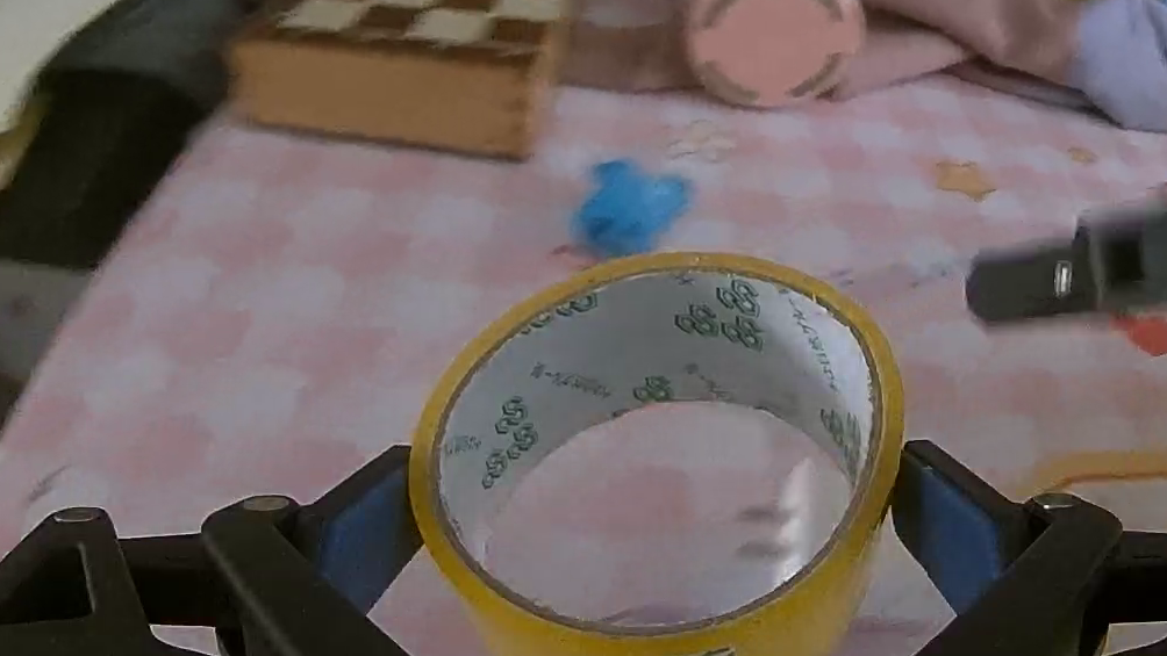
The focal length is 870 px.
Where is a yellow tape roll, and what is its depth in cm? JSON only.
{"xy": [664, 643], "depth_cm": 10.6}
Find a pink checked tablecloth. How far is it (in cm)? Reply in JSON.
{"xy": [290, 307], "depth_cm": 30.2}
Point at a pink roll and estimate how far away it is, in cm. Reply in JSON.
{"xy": [768, 5], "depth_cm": 41.4}
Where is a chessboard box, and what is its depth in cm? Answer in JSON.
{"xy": [429, 5], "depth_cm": 40.1}
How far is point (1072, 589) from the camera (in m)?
0.075
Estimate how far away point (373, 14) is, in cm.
38.5
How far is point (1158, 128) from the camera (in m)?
0.538
